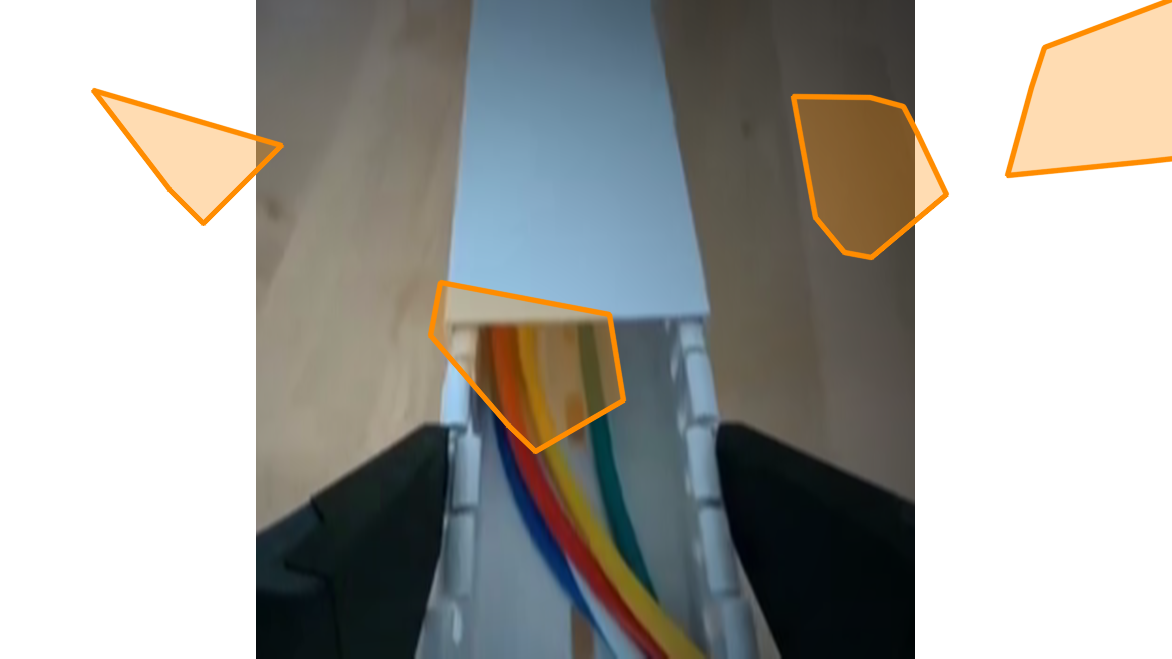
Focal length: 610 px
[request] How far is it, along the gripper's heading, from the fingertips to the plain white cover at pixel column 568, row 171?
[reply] 3.4 cm
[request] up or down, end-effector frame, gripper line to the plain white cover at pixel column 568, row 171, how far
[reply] Up by 4.6 cm
